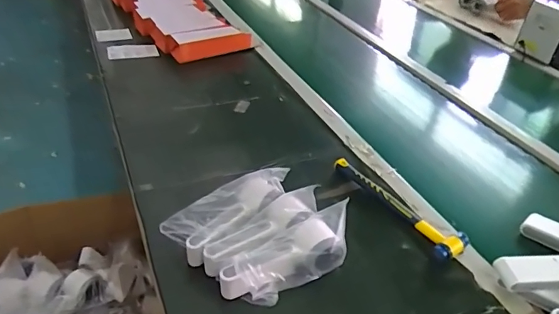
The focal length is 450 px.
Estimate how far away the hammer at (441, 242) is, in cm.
71.7
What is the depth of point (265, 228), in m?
0.570
